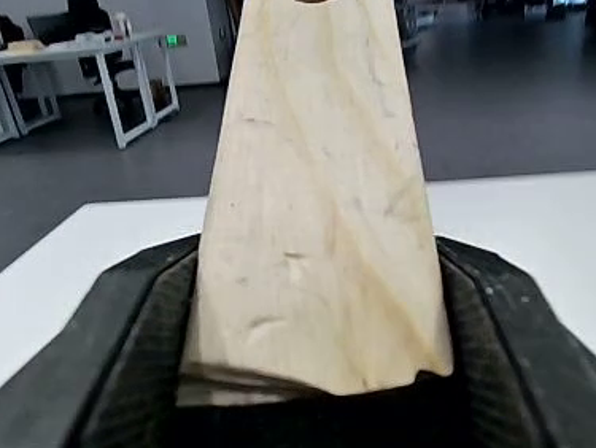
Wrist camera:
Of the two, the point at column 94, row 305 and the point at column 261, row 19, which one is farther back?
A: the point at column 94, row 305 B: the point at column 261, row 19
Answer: B
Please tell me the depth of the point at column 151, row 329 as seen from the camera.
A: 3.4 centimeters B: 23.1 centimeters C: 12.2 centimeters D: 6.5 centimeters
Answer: D
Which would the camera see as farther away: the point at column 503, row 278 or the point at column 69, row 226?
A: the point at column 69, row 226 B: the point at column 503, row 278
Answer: A
